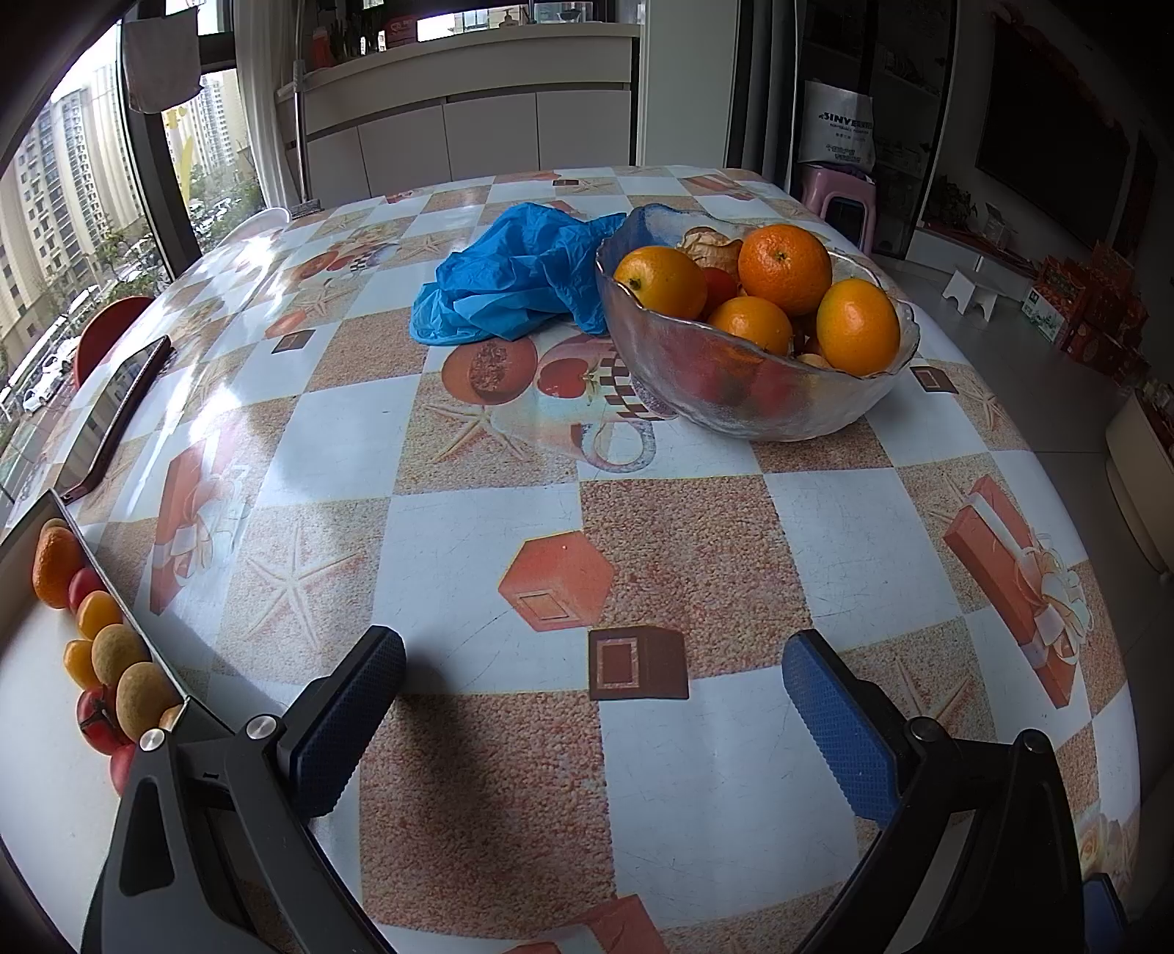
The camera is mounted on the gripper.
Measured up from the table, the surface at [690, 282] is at 4.6 cm.
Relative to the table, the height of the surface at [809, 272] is 5.2 cm.
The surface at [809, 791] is 0.0 cm above the table.
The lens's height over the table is 11.6 cm.
